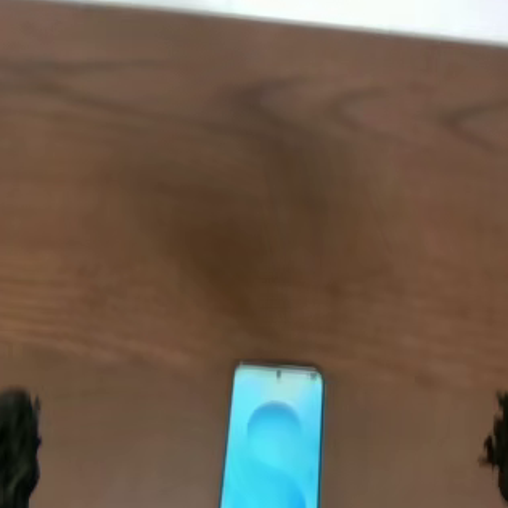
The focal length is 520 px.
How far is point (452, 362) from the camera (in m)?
0.411
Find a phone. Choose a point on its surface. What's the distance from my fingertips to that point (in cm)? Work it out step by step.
Where the fingertips would meet: at (259, 422), depth ≈ 9.5 cm
Phone: at (272, 450), depth ≈ 37.2 cm
Forward = object depth − fingertip depth = 37.2 − 9.5 = 27.7 cm
Right of the fingertips ≈ 0.6 cm
Down from the fingertips ≈ 11.9 cm
Total distance = √(forward² + right² + down²) = √(27.7² + 0.6² + 11.9²) = 30.2 cm
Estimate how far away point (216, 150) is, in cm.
46.9
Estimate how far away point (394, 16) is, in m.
0.508
